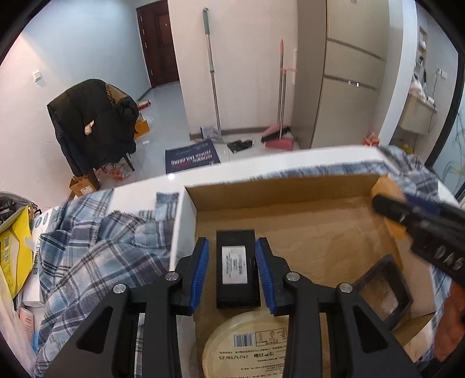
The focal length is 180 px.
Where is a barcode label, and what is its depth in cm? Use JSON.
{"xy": [250, 346], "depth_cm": 7.3}
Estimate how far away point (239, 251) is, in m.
0.140
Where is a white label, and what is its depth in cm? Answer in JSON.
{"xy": [237, 269], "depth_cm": 13.0}
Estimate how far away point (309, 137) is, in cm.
120.1
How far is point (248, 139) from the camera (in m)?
1.516
